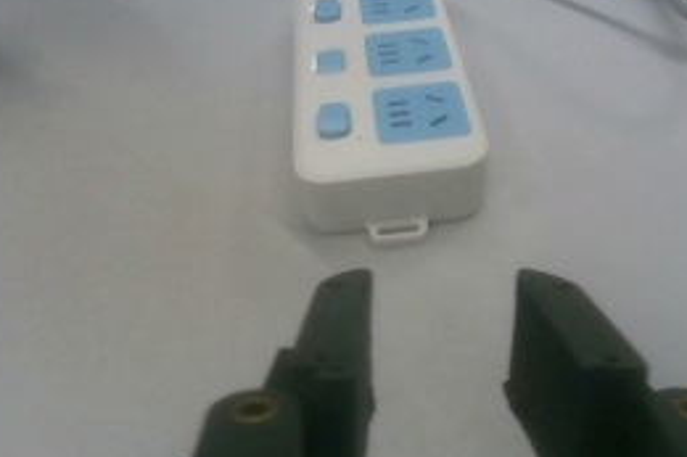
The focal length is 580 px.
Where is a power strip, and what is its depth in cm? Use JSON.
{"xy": [389, 99], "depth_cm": 22.5}
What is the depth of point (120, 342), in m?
0.200
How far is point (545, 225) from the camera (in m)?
0.222
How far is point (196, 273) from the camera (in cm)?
21.7
